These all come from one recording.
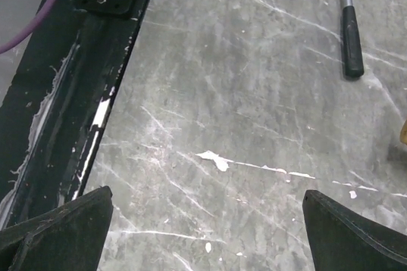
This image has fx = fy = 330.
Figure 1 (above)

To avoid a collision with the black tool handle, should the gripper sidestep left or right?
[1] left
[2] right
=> 1
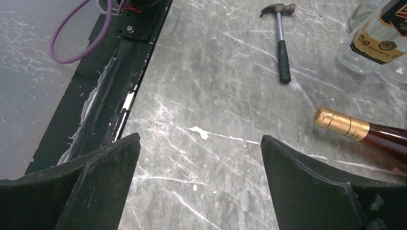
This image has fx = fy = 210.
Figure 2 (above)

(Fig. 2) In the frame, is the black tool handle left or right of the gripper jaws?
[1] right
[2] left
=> 1
